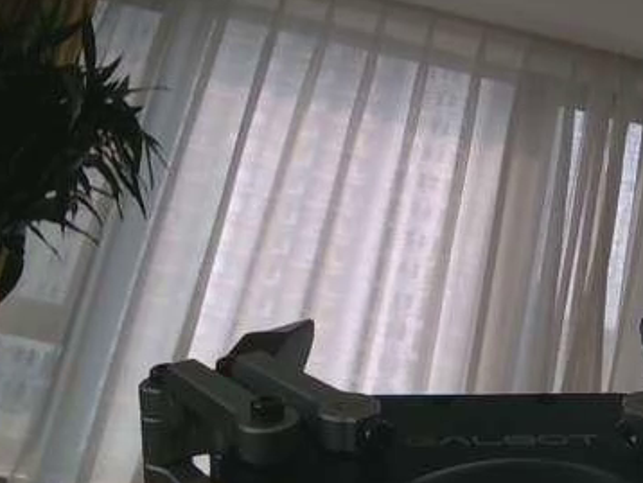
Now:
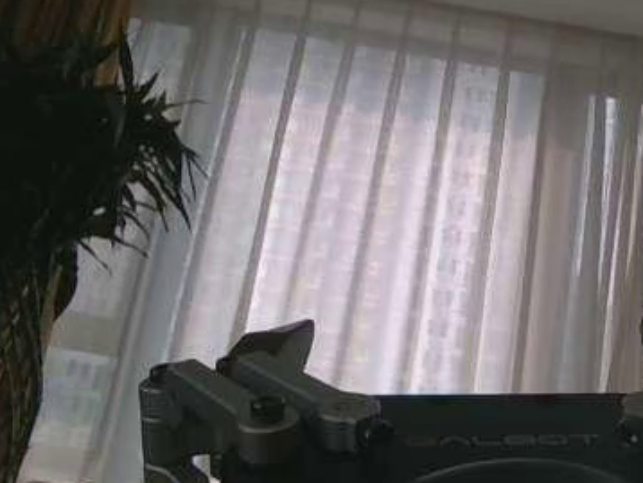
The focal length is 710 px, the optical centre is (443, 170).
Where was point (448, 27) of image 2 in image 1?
[422, 30]
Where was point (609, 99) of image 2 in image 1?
[578, 112]
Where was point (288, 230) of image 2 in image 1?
[247, 225]
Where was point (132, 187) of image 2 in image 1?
[87, 172]
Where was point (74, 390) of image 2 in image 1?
[13, 378]
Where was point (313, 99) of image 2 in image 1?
[281, 94]
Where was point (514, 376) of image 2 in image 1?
[468, 382]
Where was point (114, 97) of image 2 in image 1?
[72, 78]
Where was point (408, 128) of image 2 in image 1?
[376, 129]
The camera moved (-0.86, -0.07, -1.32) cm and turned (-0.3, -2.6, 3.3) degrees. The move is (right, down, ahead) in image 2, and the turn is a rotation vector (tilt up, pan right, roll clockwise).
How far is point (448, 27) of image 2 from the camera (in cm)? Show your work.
Same point in image 1: (422, 30)
Lens distortion: small
With the camera's turn undone = (422, 30) rotated by (0.3, 2.6, -3.3) degrees = (446, 27)
Parallax in x = 446 - 448 = -2 px, too small to triangulate
Depth ~ 270.8 cm
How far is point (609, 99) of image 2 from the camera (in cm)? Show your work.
Same point in image 1: (578, 112)
Lens distortion: small
With the camera's turn undone = (578, 112) rotated by (0.3, 2.6, -3.3) degrees = (608, 99)
Parallax in x = 608 - 609 = -1 px, too small to triangulate
Depth ~ 268.3 cm
